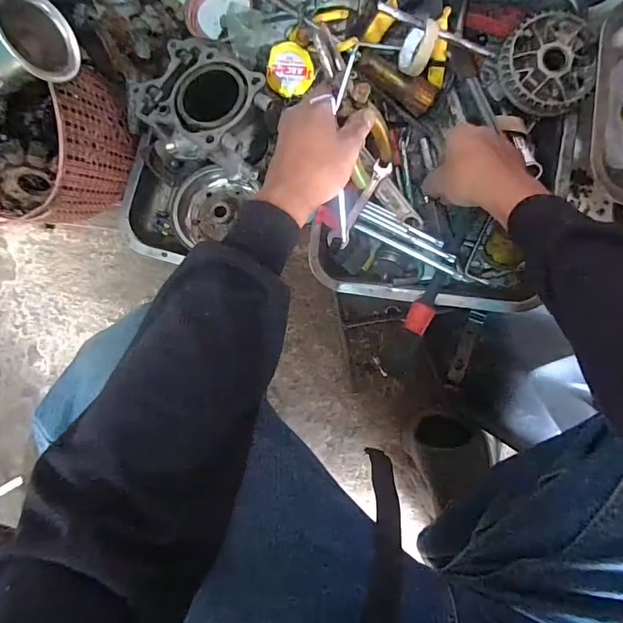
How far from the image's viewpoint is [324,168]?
32.3 centimetres

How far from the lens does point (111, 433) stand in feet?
0.832

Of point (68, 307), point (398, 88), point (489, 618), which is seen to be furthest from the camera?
point (68, 307)

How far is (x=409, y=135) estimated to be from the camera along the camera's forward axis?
476 mm

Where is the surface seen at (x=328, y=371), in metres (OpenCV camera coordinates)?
(0.027, 0.083, 0.621)

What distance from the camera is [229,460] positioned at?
300 mm

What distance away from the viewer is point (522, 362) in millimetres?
529

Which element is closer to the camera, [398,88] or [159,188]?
[398,88]

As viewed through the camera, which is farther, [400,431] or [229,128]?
[400,431]

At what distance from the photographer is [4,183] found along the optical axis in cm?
42.4

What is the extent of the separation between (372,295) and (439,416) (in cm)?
22.0

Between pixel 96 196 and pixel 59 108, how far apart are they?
3.69 inches

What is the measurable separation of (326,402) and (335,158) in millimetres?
390

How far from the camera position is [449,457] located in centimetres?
56.6

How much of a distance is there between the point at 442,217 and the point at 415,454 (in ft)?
1.068

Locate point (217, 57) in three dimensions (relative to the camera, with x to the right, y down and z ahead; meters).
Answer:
(-0.095, -0.260, 0.419)

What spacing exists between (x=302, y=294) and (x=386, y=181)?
0.215 metres

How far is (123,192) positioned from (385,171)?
0.299 metres

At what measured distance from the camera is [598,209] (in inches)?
17.89

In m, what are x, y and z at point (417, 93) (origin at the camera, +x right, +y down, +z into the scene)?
(0.116, -0.238, 0.443)

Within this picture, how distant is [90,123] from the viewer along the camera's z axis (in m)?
0.424

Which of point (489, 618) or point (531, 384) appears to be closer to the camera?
point (489, 618)

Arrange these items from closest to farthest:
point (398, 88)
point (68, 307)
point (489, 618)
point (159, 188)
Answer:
point (489, 618) → point (398, 88) → point (159, 188) → point (68, 307)
